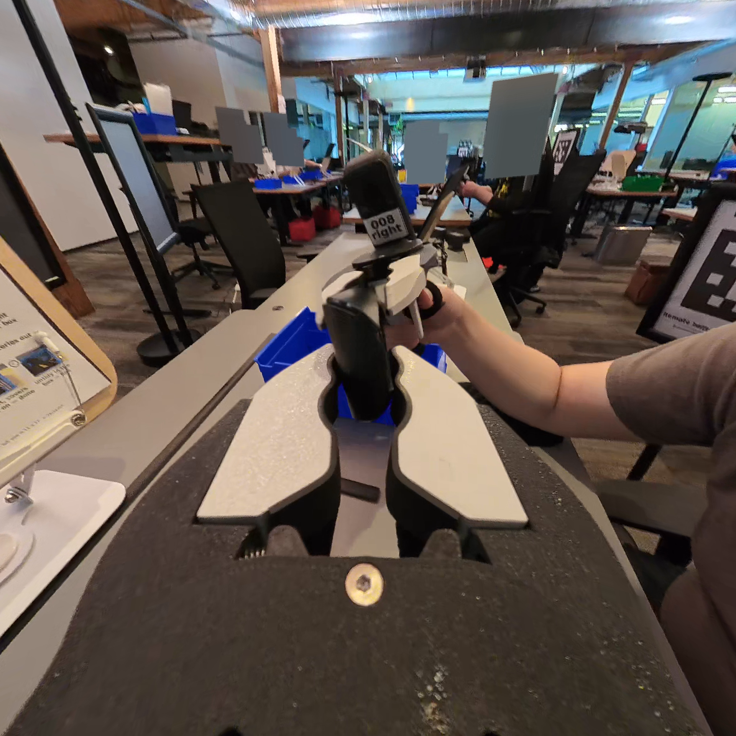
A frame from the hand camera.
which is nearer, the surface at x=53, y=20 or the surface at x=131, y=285 surface at x=131, y=285
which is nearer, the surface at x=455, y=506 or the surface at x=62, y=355 surface at x=455, y=506
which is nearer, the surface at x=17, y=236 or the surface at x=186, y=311 surface at x=17, y=236
